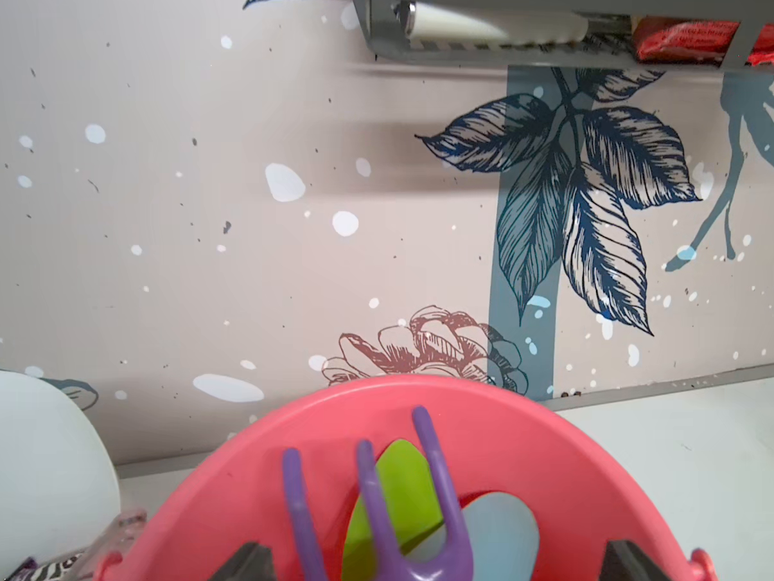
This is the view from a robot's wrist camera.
How far apart sideways are the gripper tips and the pink bucket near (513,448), and in what direction?
Answer:
40 mm to the right
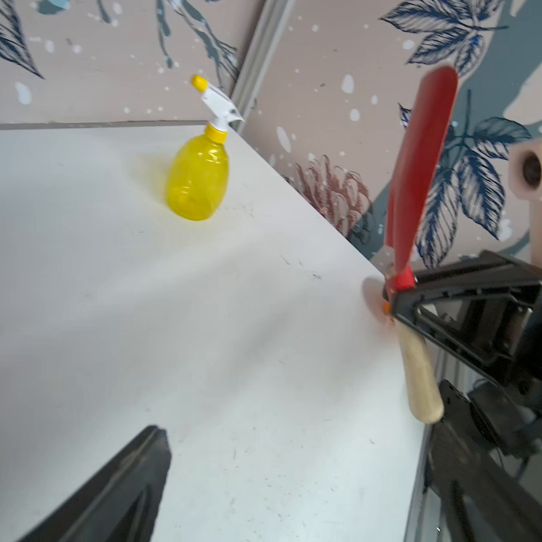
How far apart sideways are the gripper tips and the yellow plastic spray bottle, and in what direction?
Answer:
146 mm to the left
